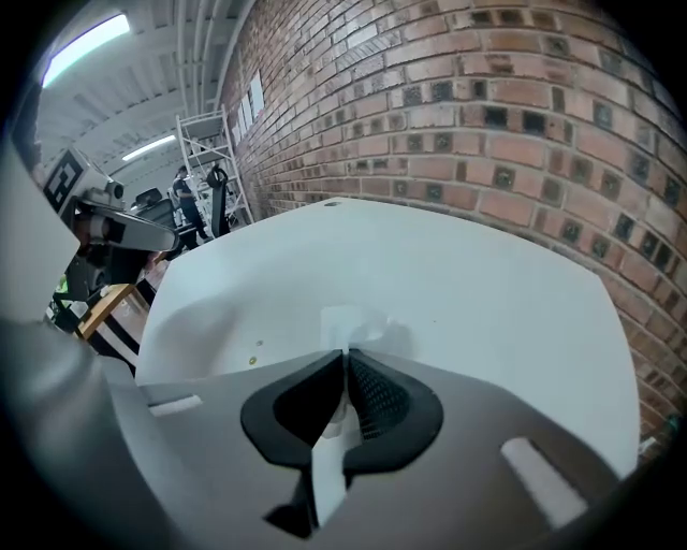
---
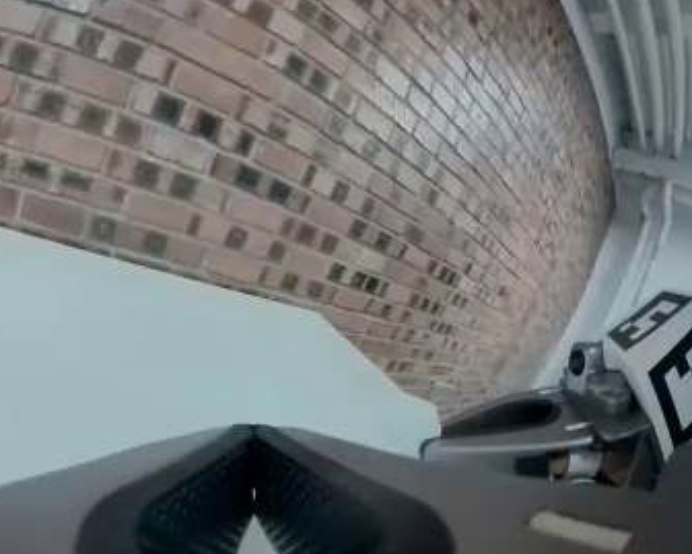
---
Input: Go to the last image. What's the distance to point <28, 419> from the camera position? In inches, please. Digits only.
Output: 5
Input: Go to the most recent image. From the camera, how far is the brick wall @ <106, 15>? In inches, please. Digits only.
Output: 12
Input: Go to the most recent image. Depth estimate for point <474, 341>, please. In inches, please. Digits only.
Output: 58
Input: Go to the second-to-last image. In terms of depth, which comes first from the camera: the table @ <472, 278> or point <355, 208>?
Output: table @ <472, 278>
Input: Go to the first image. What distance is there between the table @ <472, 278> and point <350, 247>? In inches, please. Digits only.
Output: 7
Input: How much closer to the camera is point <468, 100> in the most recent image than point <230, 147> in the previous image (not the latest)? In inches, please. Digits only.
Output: 23
